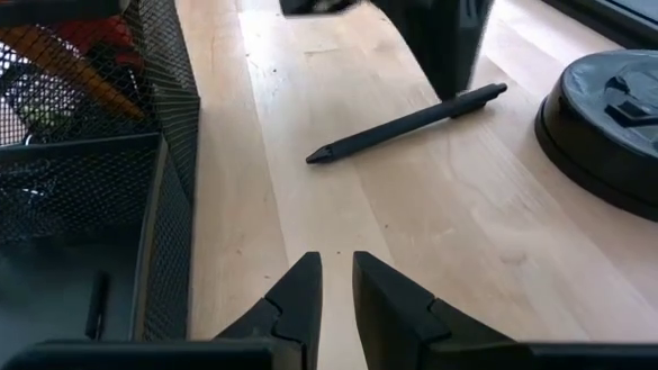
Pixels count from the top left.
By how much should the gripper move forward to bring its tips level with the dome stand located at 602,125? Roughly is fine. Roughly 0.09 m ahead of the tips.
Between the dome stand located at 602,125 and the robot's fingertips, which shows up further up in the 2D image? The dome stand located at 602,125 is further up in the 2D image.
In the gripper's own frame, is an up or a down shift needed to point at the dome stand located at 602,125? Go up.
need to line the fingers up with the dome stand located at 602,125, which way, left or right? Right, I think.
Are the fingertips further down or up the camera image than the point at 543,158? In the camera image, the fingertips appear further down.
